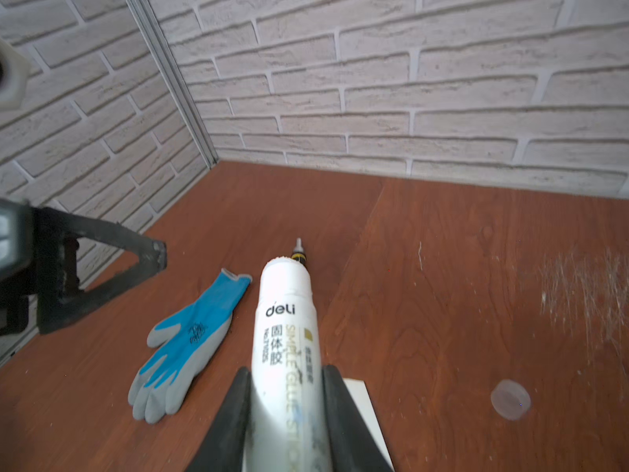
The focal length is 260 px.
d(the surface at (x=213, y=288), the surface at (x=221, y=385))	0.15 m.
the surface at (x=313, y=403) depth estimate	0.08 m.
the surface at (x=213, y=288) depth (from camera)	0.45 m.
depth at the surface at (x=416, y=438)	0.29 m.
